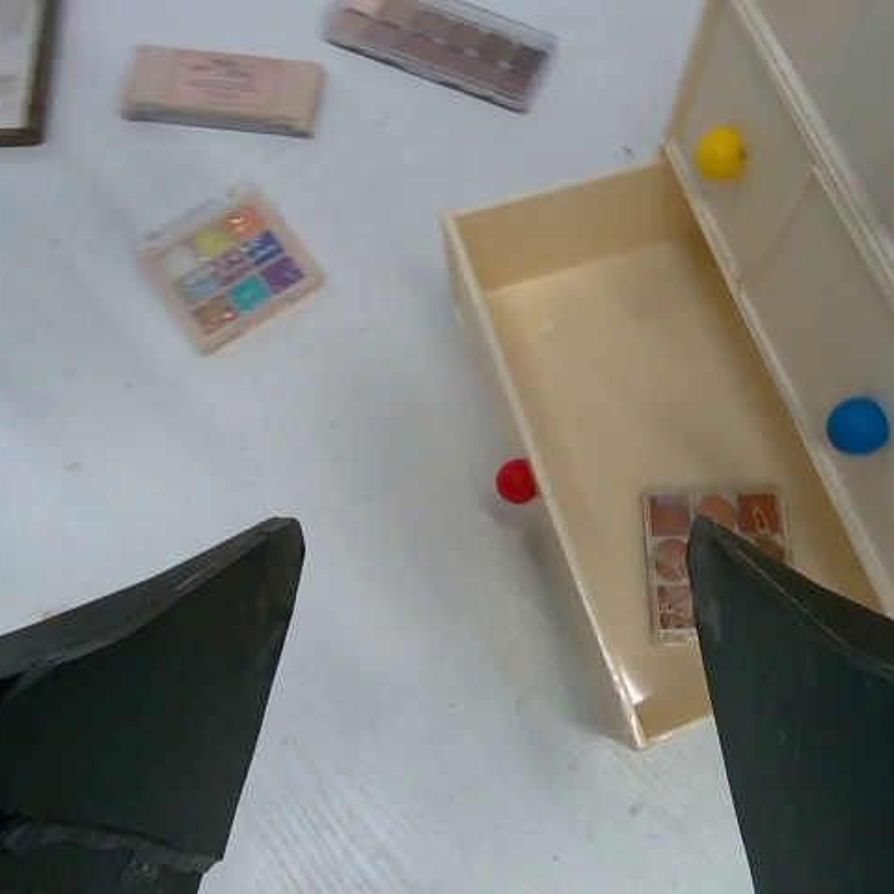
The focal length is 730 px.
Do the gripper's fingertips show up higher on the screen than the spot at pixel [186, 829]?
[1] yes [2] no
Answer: [1]
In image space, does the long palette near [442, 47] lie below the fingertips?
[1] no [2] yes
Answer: [1]
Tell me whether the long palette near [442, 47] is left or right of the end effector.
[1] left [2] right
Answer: [1]
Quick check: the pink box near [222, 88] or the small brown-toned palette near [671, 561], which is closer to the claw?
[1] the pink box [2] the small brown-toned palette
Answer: [2]
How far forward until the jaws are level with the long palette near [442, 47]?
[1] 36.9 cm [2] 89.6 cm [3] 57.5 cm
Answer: [1]
